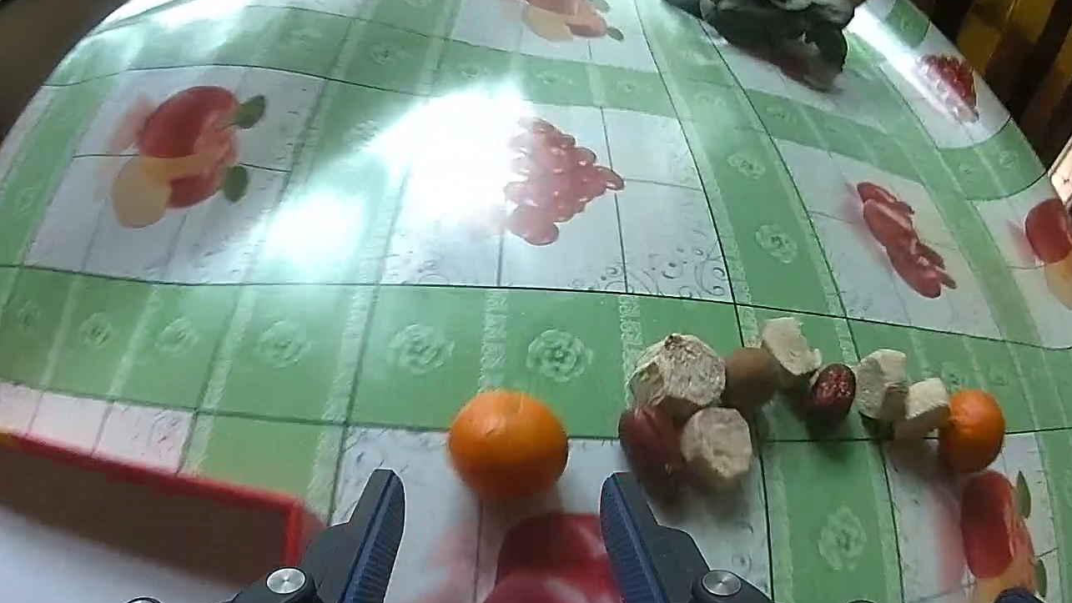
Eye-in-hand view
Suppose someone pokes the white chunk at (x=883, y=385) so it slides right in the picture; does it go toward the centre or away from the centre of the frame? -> away from the centre
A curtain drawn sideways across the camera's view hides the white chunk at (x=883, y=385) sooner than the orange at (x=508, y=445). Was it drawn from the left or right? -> right
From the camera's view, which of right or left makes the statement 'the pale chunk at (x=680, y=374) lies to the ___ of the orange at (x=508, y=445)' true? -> right
